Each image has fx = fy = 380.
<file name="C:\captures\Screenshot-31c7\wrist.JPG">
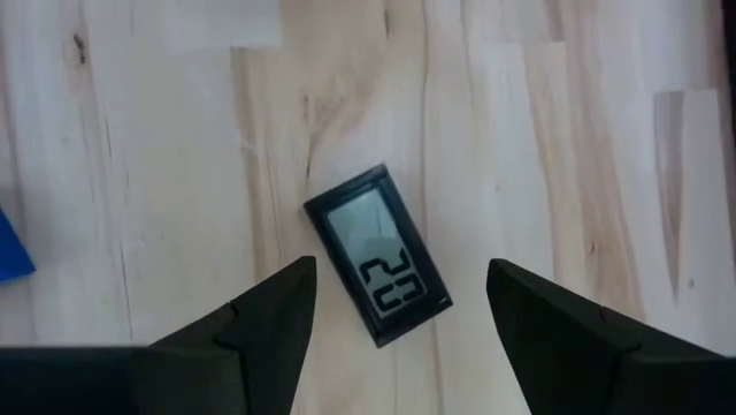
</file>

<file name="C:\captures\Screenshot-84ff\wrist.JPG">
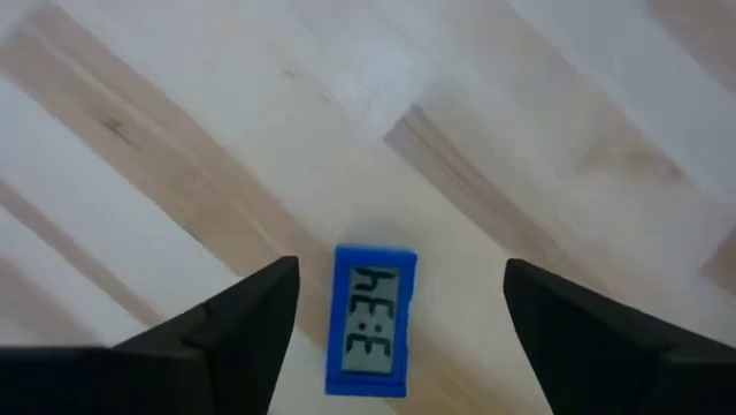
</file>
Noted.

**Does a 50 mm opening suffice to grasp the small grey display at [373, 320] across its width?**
yes

